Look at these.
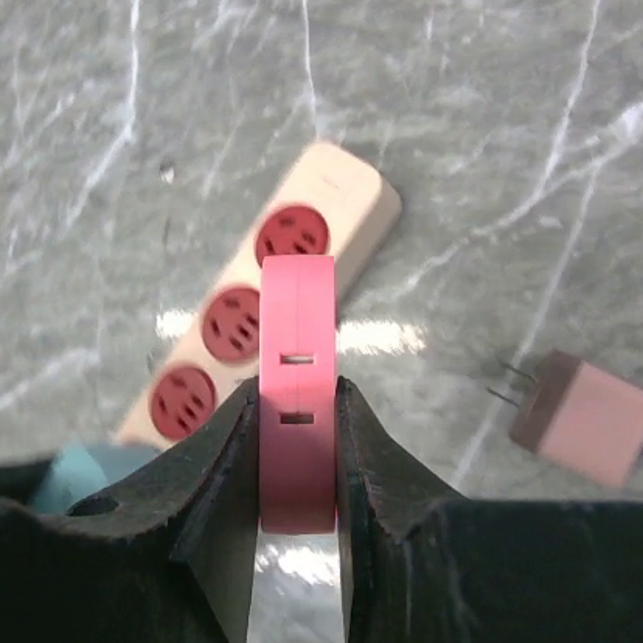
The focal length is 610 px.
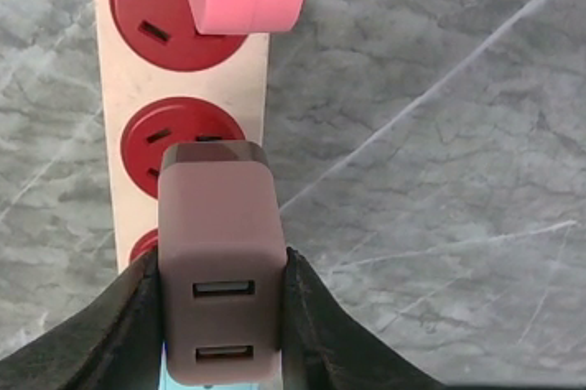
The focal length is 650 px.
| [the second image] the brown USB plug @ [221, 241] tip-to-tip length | 0.06 m |
